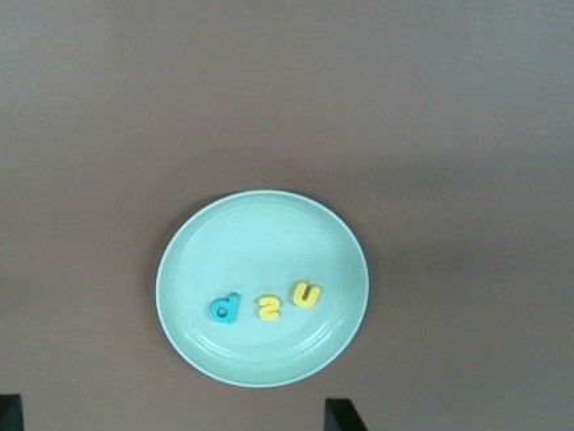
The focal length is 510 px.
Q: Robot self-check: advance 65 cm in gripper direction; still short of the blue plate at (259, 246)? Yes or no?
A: No.
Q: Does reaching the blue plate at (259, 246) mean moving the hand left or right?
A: right
